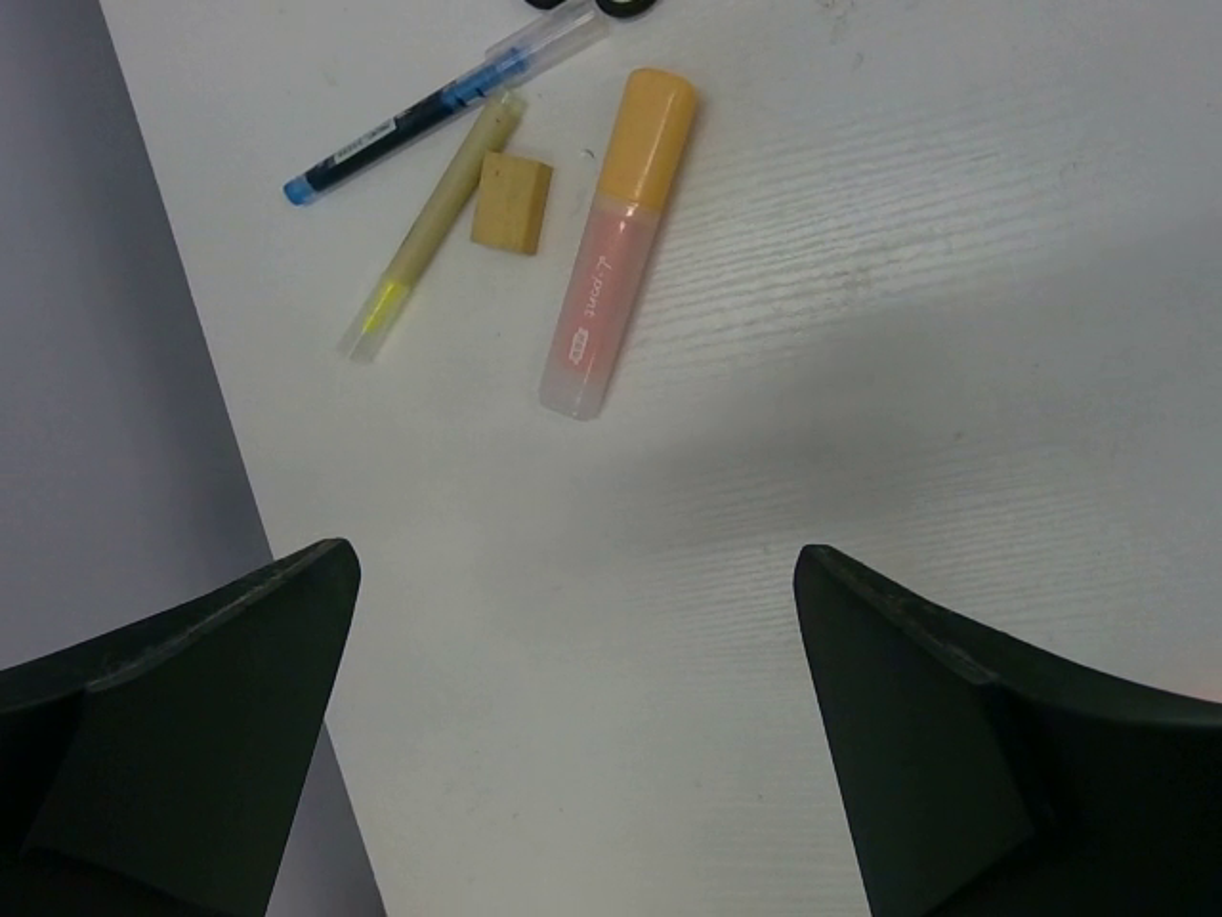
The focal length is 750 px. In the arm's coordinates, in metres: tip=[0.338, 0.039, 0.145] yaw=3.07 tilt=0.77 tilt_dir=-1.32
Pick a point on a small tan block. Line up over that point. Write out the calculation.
Small tan block: pixel (512, 203)
Spot straight below the gripper: (696, 461)
Offset right in the image ≈ -0.065 m
Offset up in the image ≈ 0.092 m
Image right, in the arm's axes = (cos(yaw), sin(yaw)) = (cos(3.07), sin(3.07)) = (-0.997, 0.072)
Image up, in the arm's axes = (-sin(yaw), cos(yaw)) = (-0.072, -0.997)
Move = offset right * image right + offset up * image up = -0.065 * (-0.997, 0.072) + 0.092 * (-0.072, -0.997) = (0.058, -0.096) m
Goal = tip + move = (0.338, 0.039) + (0.058, -0.096) = (0.396, -0.057) m
Length of the move = sqrt(0.058^2 + (-0.096)^2) = 0.112 m
Lined up before moving (within 0.02 m)? 0.112 >= 0.02, so no
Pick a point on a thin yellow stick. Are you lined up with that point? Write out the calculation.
Thin yellow stick: pixel (428, 235)
Spot straight below the gripper: (696, 461)
Offset right in the image ≈ -0.101 m
Offset up in the image ≈ 0.082 m
Image right, in the arm's axes = (cos(yaw), sin(yaw)) = (cos(3.07), sin(3.07)) = (-0.997, 0.072)
Image up, in the arm's axes = (-sin(yaw), cos(yaw)) = (-0.072, -0.997)
Move = offset right * image right + offset up * image up = -0.101 * (-0.997, 0.072) + 0.082 * (-0.072, -0.997) = (0.095, -0.089) m
Goal = tip + move = (0.338, 0.039) + (0.095, -0.089) = (0.433, -0.050) m
Length of the move = sqrt(0.095^2 + (-0.089)^2) = 0.130 m
Lined up (within 0.02 m)? 0.130 >= 0.02, so no
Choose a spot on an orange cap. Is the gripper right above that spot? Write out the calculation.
Orange cap: pixel (650, 142)
Spot straight below the gripper: (696, 461)
Offset right in the image ≈ -0.013 m
Offset up in the image ≈ 0.106 m
Image right, in the arm's axes = (cos(yaw), sin(yaw)) = (cos(3.07), sin(3.07)) = (-0.997, 0.072)
Image up, in the arm's axes = (-sin(yaw), cos(yaw)) = (-0.072, -0.997)
Move = offset right * image right + offset up * image up = -0.013 * (-0.997, 0.072) + 0.106 * (-0.072, -0.997) = (0.005, -0.107) m
Goal = tip + move = (0.338, 0.039) + (0.005, -0.107) = (0.343, -0.068) m
Length of the move = sqrt(0.005^2 + (-0.107)^2) = 0.107 m
Lined up (within 0.02 m)? 0.107 >= 0.02, so no
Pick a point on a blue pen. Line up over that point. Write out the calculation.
Blue pen: pixel (411, 121)
Spot straight below the gripper: (696, 461)
Offset right in the image ≈ -0.106 m
Offset up in the image ≈ 0.124 m
Image right, in the arm's axes = (cos(yaw), sin(yaw)) = (cos(3.07), sin(3.07)) = (-0.997, 0.072)
Image up, in the arm's axes = (-sin(yaw), cos(yaw)) = (-0.072, -0.997)
Move = offset right * image right + offset up * image up = -0.106 * (-0.997, 0.072) + 0.124 * (-0.072, -0.997) = (0.097, -0.131) m
Goal = tip + move = (0.338, 0.039) + (0.097, -0.131) = (0.435, -0.092) m
Length of the move = sqrt(0.097^2 + (-0.131)^2) = 0.163 m
Lined up before moving (within 0.02 m)? 0.163 >= 0.02, so no
